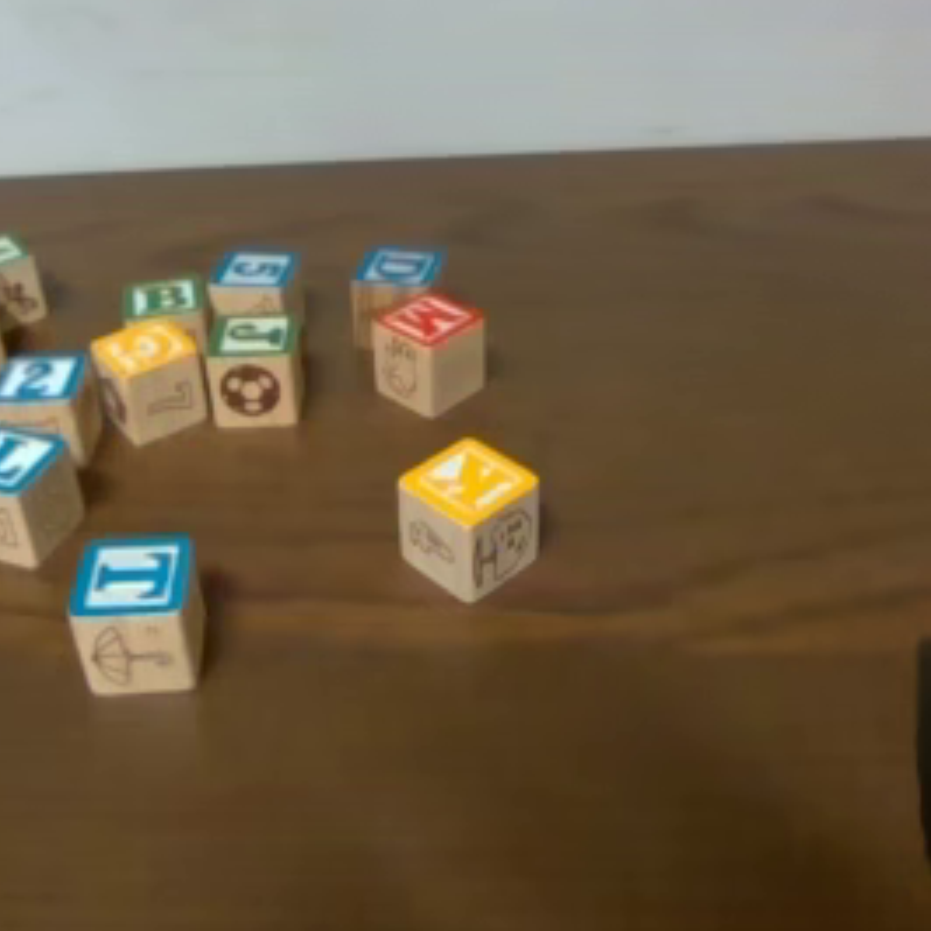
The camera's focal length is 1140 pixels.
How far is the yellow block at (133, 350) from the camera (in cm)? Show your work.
Real size ≈ 3.2 cm
Edges: (100, 364), (184, 330)
Apparent size = sqrt((184 - 100)^2 + (364 - 330)^2) = 91 px
Depth = focal length * real size / apparent size = 1140 * 3.2 / 91 = 40.1 cm
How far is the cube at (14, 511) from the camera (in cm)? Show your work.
Real size ≈ 4.2 cm
Edges: (14, 432), (14, 565)
Apparent size = 565 - 432 = 133 px
Depth = focal length * real size / apparent size = 1140 * 4.2 / 133 = 36.0 cm
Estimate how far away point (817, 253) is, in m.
0.489
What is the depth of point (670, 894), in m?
0.250
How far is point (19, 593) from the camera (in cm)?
34.9
